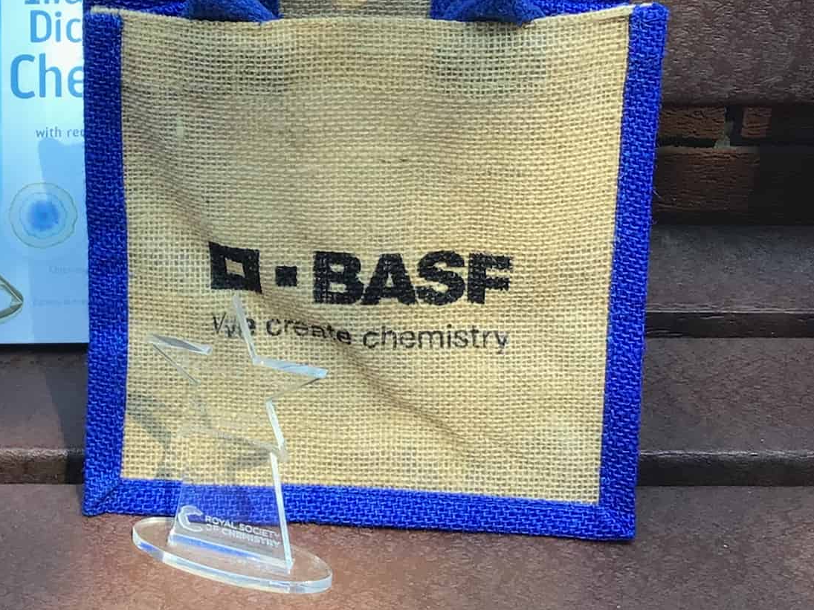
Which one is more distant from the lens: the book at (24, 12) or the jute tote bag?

The book

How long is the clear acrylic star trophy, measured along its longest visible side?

11.1 cm

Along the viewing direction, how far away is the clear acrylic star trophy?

85.5 cm

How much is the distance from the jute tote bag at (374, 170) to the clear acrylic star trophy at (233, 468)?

12.9 cm

